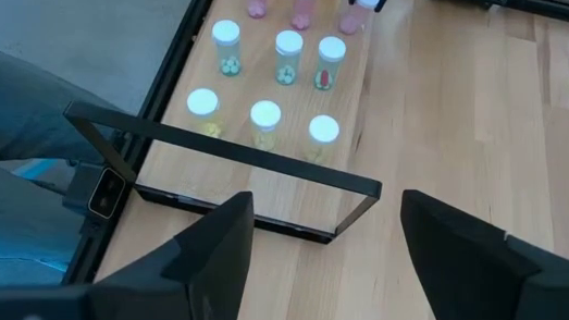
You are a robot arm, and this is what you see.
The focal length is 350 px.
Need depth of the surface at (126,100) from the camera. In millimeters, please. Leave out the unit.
1360

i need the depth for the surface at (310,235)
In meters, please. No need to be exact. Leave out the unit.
0.36

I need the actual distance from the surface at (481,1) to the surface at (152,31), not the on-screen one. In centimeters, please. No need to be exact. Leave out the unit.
133

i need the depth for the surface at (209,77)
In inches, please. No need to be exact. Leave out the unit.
16

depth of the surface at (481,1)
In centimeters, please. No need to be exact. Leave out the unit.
51

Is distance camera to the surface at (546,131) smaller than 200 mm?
No

